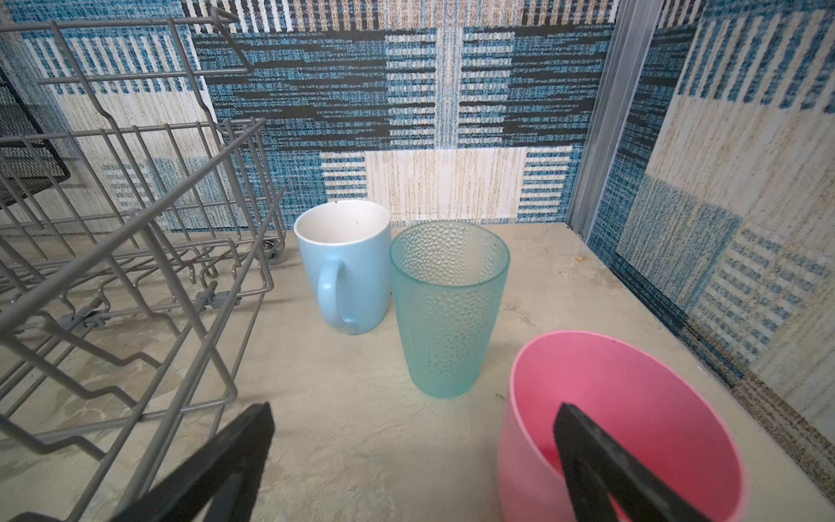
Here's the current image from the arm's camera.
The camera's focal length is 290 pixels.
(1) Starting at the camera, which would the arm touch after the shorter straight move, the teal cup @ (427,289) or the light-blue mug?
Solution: the teal cup
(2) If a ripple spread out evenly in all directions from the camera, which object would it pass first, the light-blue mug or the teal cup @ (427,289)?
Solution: the teal cup
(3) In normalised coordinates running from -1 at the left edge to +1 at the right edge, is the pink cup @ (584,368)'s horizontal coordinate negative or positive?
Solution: positive
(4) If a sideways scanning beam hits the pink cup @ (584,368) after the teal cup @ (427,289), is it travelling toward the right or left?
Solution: right
